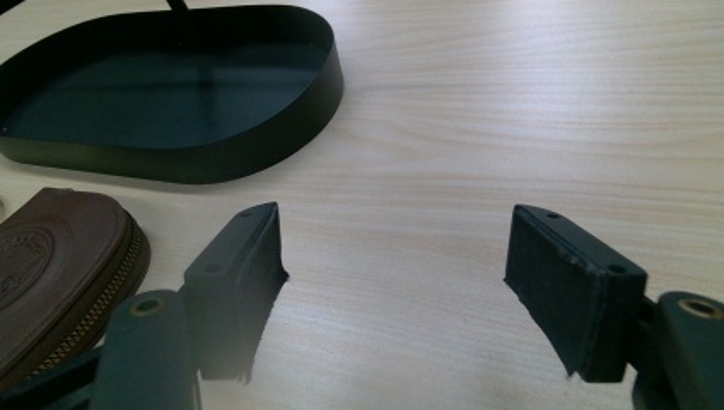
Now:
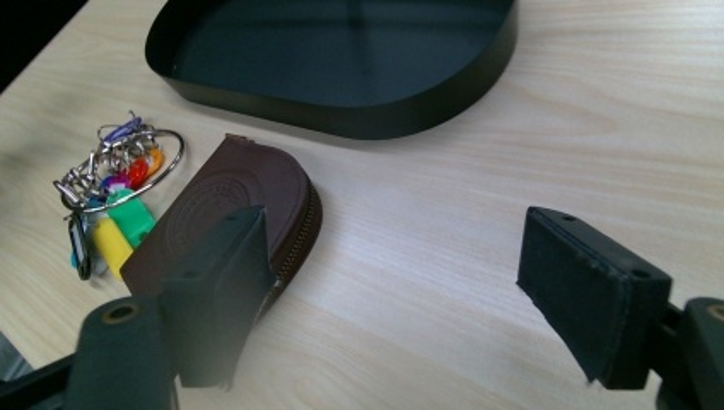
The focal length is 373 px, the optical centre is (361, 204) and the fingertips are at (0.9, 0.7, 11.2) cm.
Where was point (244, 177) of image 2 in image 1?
[53, 225]
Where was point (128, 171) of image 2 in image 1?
out of view
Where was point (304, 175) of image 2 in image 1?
[127, 217]
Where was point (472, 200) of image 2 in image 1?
[298, 228]
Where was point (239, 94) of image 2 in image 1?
[71, 146]
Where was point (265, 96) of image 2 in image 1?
[96, 145]
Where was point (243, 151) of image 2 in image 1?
[59, 199]
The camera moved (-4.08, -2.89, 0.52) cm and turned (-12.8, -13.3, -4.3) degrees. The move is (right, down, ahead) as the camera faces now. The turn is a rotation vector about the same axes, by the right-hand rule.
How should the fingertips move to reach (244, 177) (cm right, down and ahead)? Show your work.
Match in image 1: (53, 225)
Lens distortion: small
Corrected for the turn = (53, 225) rotated by (12.8, 13.3, 4.3) degrees = (176, 126)
Disparity in x = 176 - 244 = -68 px
Pixels from centre = 176 - 361 = -185 px
Depth = (focal length * move right - pixels from centre * move ahead) / disparity = (373 * (-4.08) - (-185) * 0.52) / (-68) = (-1521.84 - (-96.2)) / (-68) = -1425.64 / (-68) = 21.0 cm
Right of the camera = (x - centre x) * depth / focal length = (244 - 361) * 21.0 / 373 = -6.6 cm
Down from the camera = (y - centre y) * depth / focal length = (177 - 204) * 21.0 / 373 = -1.5 cm
From the fingertips = (right, down, depth) - fingertips = (-6.6, -1.5, 21.0) - (0.9, 0.7, 11.2) = (-7.5, -2.2, 9.8) cm
Between the fingers? no
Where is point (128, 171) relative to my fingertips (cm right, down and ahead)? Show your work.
Match in image 1: out of view, so can't triangulate
Depth by eye: about 27.1 cm
Right of the camera: about -17.1 cm
Down from the camera: about -2.4 cm
From the fingertips = (right, down, depth) - fingertips = (-17.1, -2.4, 27.1) - (0.9, 0.7, 11.2) = (-18.0, -3.1, 15.9) cm
Between the fingers? no
